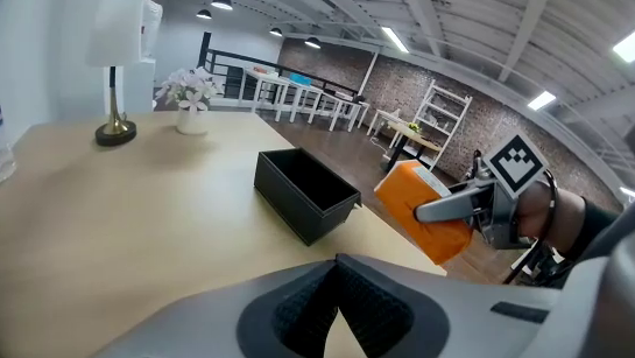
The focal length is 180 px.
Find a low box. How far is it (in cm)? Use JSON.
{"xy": [290, 205], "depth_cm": 32.4}
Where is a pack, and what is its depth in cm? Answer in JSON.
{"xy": [409, 190], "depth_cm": 24.7}
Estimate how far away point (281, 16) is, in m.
4.181
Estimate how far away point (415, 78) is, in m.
4.250
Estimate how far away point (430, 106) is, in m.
4.178
